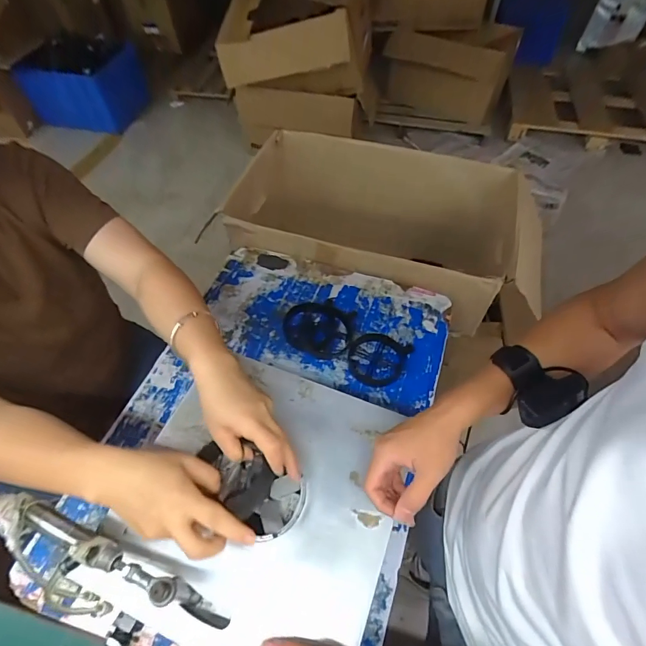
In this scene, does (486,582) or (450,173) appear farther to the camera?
(450,173)

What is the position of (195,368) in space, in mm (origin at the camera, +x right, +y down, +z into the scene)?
(-145, 52, 438)

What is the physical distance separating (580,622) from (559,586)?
0.076 ft

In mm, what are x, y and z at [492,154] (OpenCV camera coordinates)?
(1021, -1014, 2321)

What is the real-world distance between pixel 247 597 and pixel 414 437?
0.772 ft

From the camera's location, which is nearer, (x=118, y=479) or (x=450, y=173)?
(x=118, y=479)

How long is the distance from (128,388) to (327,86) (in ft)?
6.169

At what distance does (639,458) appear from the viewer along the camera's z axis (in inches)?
9.10

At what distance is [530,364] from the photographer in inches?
15.90

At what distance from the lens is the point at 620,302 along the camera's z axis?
382 mm

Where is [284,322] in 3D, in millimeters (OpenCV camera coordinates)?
(-76, -2, 774)

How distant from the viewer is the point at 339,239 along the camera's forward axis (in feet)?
4.067

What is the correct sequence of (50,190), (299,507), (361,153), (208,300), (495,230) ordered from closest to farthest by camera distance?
(299,507) < (50,190) < (208,300) < (361,153) < (495,230)

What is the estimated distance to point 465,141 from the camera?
2527 mm

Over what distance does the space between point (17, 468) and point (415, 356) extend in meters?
0.592

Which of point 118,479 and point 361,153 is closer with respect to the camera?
point 118,479

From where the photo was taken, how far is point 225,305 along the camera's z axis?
793 millimetres

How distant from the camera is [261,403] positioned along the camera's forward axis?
0.421 metres

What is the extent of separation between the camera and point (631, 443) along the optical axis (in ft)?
0.777

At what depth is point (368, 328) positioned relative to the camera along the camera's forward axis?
765mm

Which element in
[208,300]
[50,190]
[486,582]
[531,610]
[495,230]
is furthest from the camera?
[495,230]

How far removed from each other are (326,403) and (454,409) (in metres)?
0.169

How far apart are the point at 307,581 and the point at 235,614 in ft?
0.249
